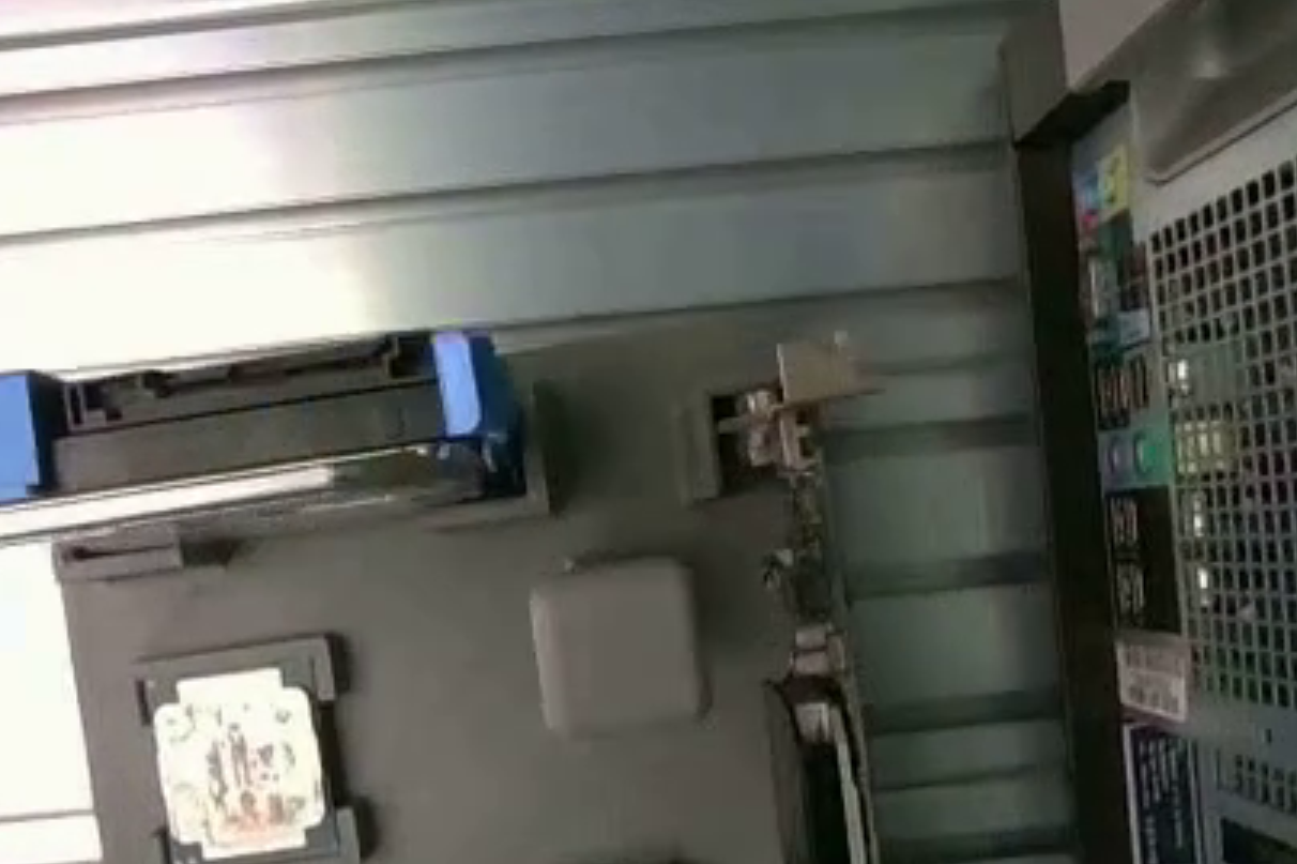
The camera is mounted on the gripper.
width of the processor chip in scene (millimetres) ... 44
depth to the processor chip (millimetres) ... 342
